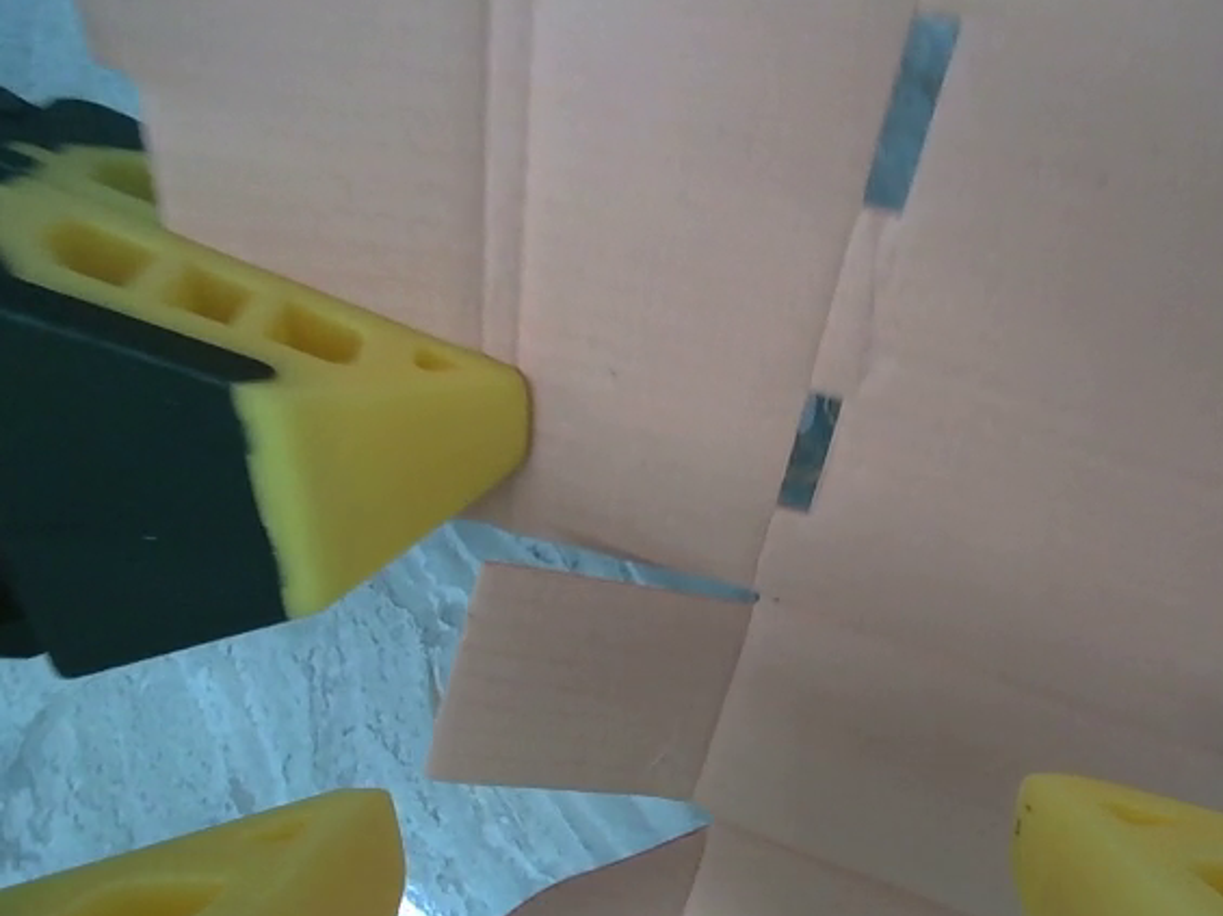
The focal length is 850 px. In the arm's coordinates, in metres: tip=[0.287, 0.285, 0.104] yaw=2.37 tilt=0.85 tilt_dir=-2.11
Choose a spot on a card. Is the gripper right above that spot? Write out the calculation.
Card: at (1042, 371)
Where the gripper would land: (781, 827)
Offset right in the picture ≈ 0.042 m
Offset up in the picture ≈ 0.048 m
Picture right, in the arm's axes = (cos(yaw), sin(yaw)) = (cos(2.37), sin(2.37)) = (-0.717, 0.697)
Picture up, in the arm's axes = (-sin(yaw), cos(yaw)) = (-0.697, -0.717)
Move = offset right × picture right + offset up × picture up = 0.042 × (-0.717, 0.697) + 0.048 × (-0.697, -0.717) = (-0.064, -0.005) m
Target = tip + move = (0.287, 0.285) + (-0.064, -0.005) = (0.223, 0.280) m
Distance to move = √((-0.064)² + (-0.005)²) = 0.064 m
Lined up (within 0.02 m)? 0.064 ≥ 0.02, so no
